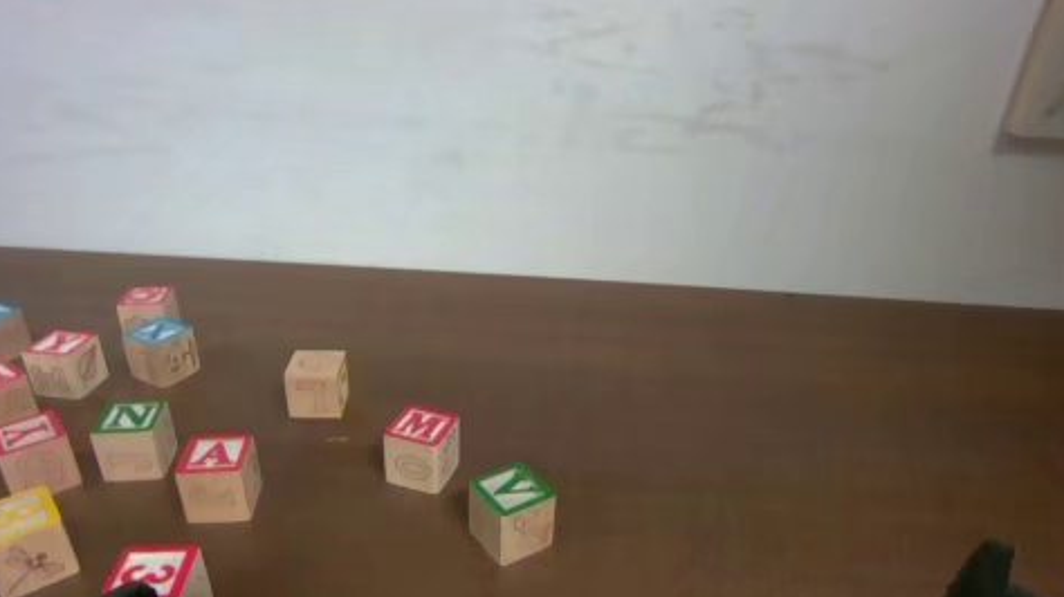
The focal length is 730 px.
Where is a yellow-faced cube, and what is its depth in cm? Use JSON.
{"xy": [317, 375], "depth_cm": 42.0}
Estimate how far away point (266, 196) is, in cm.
61.6
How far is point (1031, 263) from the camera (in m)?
0.617
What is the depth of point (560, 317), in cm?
56.8
